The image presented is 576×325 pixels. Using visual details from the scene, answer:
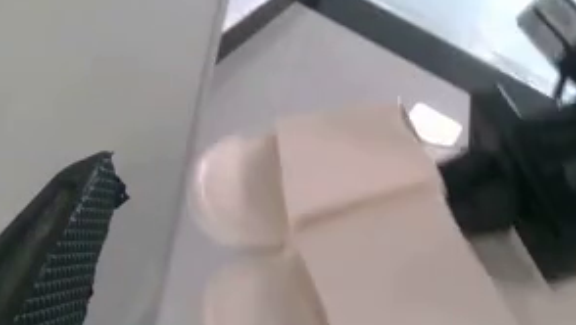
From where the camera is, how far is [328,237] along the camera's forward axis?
11.61 inches

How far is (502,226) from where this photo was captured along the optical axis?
1.039 feet

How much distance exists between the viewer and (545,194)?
0.297 meters

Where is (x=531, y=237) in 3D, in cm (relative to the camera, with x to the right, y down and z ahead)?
(12.3, 3.8, 31.6)

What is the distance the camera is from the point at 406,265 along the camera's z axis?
0.284 m

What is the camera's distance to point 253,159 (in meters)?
0.333

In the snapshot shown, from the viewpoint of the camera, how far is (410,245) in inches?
11.45

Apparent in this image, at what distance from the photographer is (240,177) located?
325 mm

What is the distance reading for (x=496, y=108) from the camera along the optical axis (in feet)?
1.042

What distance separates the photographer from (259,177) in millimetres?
325
